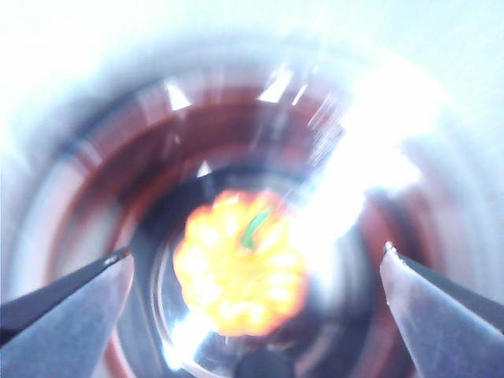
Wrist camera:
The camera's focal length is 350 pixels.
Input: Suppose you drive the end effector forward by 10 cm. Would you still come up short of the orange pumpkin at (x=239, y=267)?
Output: No.
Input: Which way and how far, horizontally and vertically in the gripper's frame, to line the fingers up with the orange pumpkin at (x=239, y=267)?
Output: Move the gripper 1.0 cm to the left and 3.6 cm down.
